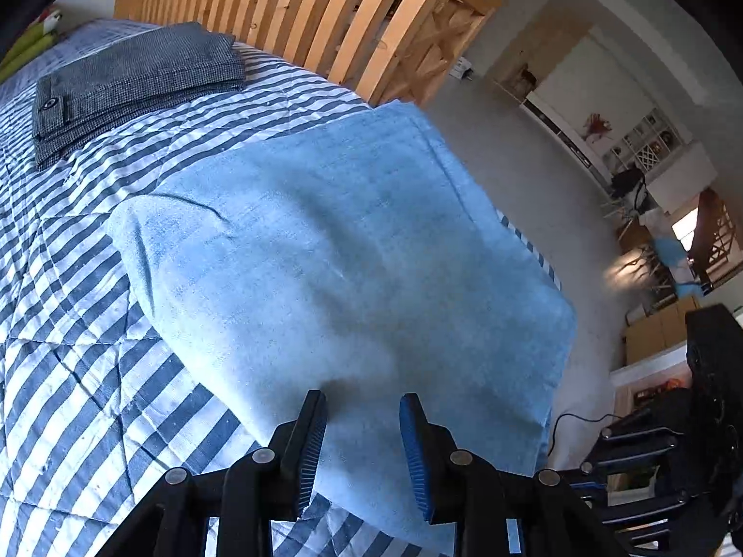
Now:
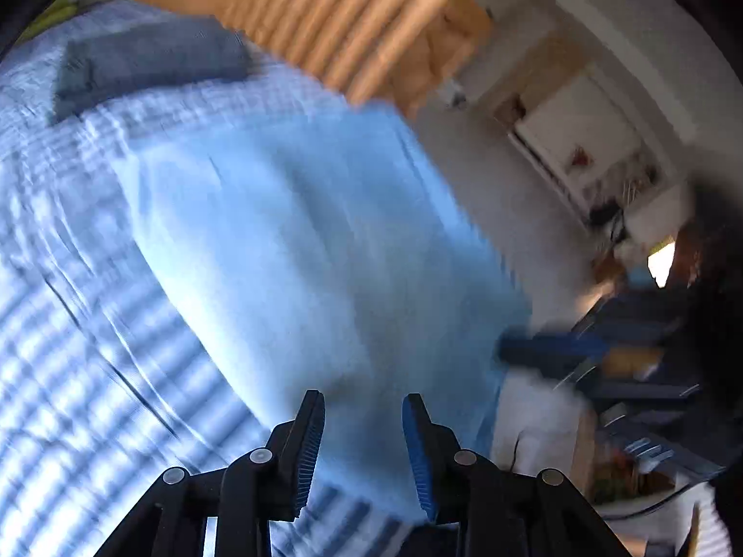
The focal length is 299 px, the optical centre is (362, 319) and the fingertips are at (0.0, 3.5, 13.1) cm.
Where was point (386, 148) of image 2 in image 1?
[410, 155]
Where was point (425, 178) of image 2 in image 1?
[458, 183]
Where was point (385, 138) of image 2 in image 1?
[406, 142]
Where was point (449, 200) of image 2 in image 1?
[484, 201]
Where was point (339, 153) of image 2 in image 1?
[358, 167]
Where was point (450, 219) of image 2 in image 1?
[486, 223]
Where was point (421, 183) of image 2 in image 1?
[454, 189]
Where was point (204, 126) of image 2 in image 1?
[204, 150]
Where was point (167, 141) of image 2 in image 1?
[163, 176]
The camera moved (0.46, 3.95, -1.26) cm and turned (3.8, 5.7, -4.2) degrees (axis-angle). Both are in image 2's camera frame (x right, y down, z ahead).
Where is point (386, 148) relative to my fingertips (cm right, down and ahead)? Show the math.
In image 1: (410, 155)
Lens distortion: too large to triangulate
Depth by eye ≈ 21.6 cm
Right of the camera ≈ 2.0 cm
Down from the camera ≈ -14.1 cm
Offset = (right, down, depth) - fingertips = (2.0, -14.1, 21.6) - (0.0, 3.5, 13.1) = (2.0, -17.6, 8.5) cm
Is that point where the fingertips would close? no
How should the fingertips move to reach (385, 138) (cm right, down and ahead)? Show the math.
In image 1: (406, 142)
Lens distortion: too large to triangulate
Depth by eye ≈ 21.7 cm
Right of the camera ≈ 1.9 cm
Down from the camera ≈ -15.2 cm
Offset = (right, down, depth) - fingertips = (1.9, -15.2, 21.7) - (0.0, 3.5, 13.1) = (1.9, -18.7, 8.6) cm
Is that point where the fingertips would close? no
